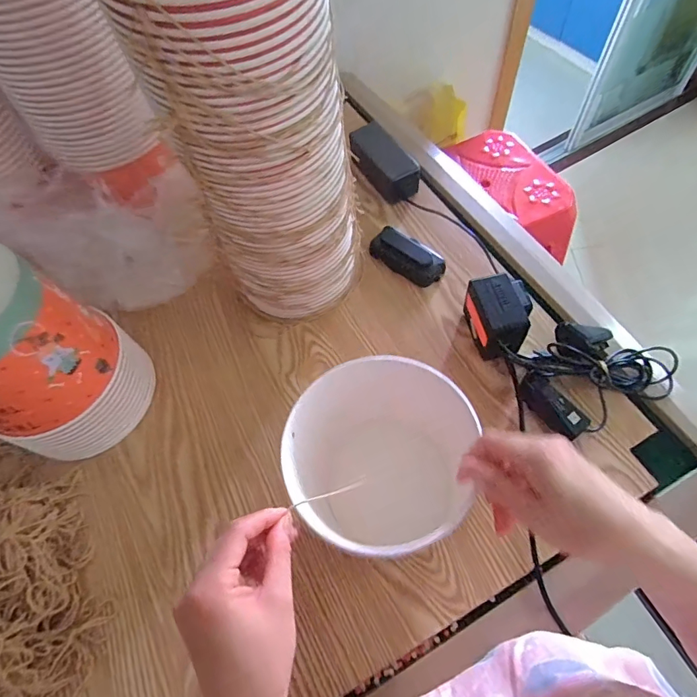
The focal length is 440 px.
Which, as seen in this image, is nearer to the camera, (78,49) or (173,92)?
(173,92)

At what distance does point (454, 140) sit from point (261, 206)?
0.768m

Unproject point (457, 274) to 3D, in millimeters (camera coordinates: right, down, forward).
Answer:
(148, -101, 595)

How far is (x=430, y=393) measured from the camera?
482mm

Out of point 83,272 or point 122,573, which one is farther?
point 83,272

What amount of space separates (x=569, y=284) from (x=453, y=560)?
381mm

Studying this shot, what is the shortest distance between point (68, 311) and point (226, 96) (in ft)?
0.822

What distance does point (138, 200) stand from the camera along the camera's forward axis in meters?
0.571

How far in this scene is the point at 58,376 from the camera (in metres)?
0.412

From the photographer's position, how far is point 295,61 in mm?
323

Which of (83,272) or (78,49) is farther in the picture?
(83,272)

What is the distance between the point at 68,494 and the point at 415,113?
3.753 ft

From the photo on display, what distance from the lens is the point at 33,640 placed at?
0.403 m

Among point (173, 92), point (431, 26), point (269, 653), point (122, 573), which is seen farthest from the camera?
point (431, 26)

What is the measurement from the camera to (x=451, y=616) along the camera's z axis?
1.358 feet

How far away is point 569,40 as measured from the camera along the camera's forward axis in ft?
7.054

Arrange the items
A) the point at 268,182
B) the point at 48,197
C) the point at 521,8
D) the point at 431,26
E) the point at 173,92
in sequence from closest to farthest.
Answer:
the point at 173,92 → the point at 268,182 → the point at 48,197 → the point at 521,8 → the point at 431,26

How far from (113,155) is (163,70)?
0.985 ft

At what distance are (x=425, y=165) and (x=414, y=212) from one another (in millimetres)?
114

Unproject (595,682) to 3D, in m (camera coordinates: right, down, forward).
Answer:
(0.157, 0.213, 0.281)

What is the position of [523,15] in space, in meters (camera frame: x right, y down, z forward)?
(0.434, -0.825, 1.089)

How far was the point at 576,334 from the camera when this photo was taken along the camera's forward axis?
481mm

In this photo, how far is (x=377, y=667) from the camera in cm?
40.3
